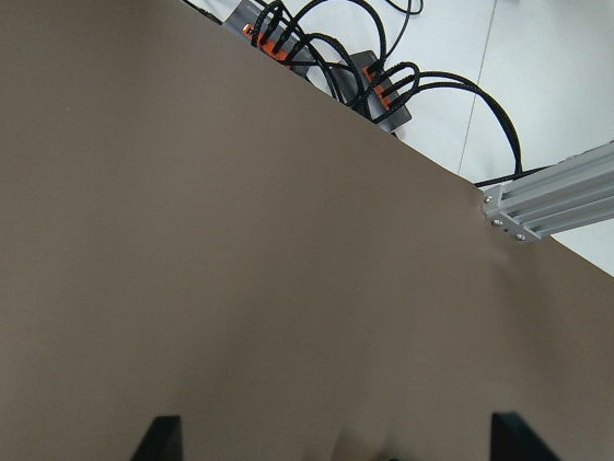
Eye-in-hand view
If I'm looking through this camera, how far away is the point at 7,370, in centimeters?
29.2 cm
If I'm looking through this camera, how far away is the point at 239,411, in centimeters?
34.7 cm
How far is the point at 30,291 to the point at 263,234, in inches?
6.6 in
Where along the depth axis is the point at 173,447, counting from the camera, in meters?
0.140 m
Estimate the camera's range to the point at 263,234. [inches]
15.7 in
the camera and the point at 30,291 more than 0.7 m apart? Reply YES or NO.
NO
